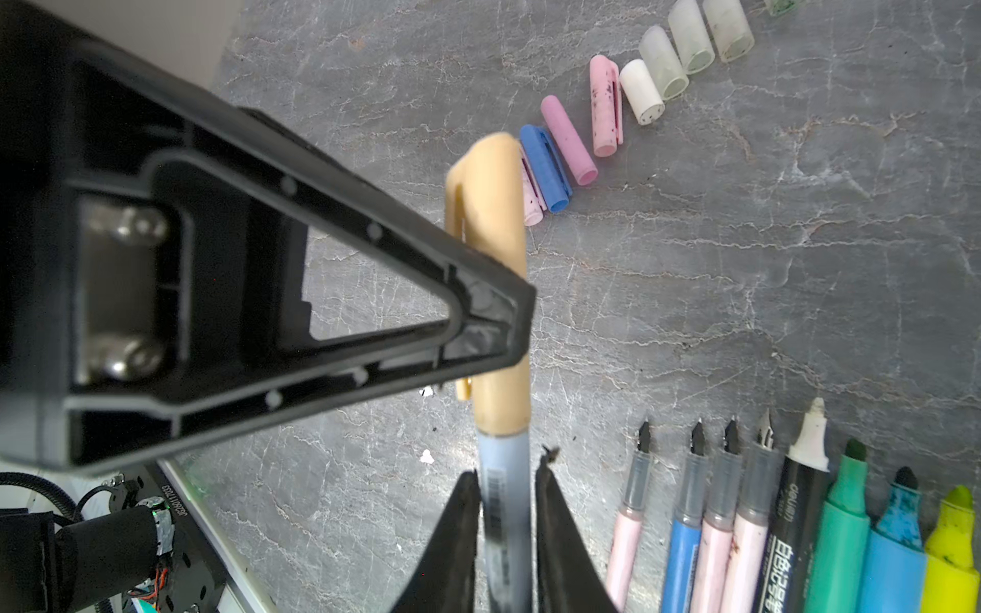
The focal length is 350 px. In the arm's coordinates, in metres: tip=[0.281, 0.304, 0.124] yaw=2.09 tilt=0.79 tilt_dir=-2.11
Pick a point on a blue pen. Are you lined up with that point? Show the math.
Blue pen: pixel (536, 141)
Spot straight below the gripper: (588, 429)
Offset right in the image ≈ -0.021 m
Offset up in the image ≈ 0.165 m
Image right, in the arm's axes = (cos(yaw), sin(yaw)) = (cos(2.09), sin(2.09)) = (-0.496, 0.868)
Image up, in the arm's axes = (-sin(yaw), cos(yaw)) = (-0.868, -0.496)
Move = offset right × image right + offset up × image up = -0.021 × (-0.496, 0.868) + 0.165 × (-0.868, -0.496) = (-0.133, -0.100) m
Target = tip + move = (0.281, 0.304) + (-0.133, -0.100) = (0.148, 0.204) m
Length of the move = √((-0.133)² + (-0.100)²) = 0.166 m
Lined up (within 0.02 m)? 0.166 ≥ 0.02, so no
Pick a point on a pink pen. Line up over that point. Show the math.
Pink pen: pixel (557, 120)
Spot straight below the gripper: (588, 429)
Offset right in the image ≈ -0.005 m
Offset up in the image ≈ 0.171 m
Image right, in the arm's axes = (cos(yaw), sin(yaw)) = (cos(2.09), sin(2.09)) = (-0.496, 0.868)
Image up, in the arm's axes = (-sin(yaw), cos(yaw)) = (-0.868, -0.496)
Move = offset right × image right + offset up × image up = -0.005 × (-0.496, 0.868) + 0.171 × (-0.868, -0.496) = (-0.146, -0.089) m
Target = tip + move = (0.281, 0.304) + (-0.146, -0.089) = (0.135, 0.215) m
Length of the move = √((-0.146)² + (-0.089)²) = 0.171 m
Lined up before moving (within 0.02 m)? 0.171 ≥ 0.02, so no
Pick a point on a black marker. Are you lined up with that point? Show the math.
Black marker: pixel (788, 556)
Spot straight below the gripper: (588, 429)
Offset right in the image ≈ 0.082 m
Offset up in the image ≈ -0.041 m
Image right, in the arm's axes = (cos(yaw), sin(yaw)) = (cos(2.09), sin(2.09)) = (-0.496, 0.868)
Image up, in the arm's axes = (-sin(yaw), cos(yaw)) = (-0.868, -0.496)
Move = offset right × image right + offset up × image up = 0.082 × (-0.496, 0.868) + (-0.041) × (-0.868, -0.496) = (-0.005, 0.092) m
Target = tip + move = (0.281, 0.304) + (-0.005, 0.092) = (0.276, 0.396) m
Length of the move = √((-0.005)² + 0.092²) = 0.092 m
Lined up (within 0.02 m)? 0.092 ≥ 0.02, so no
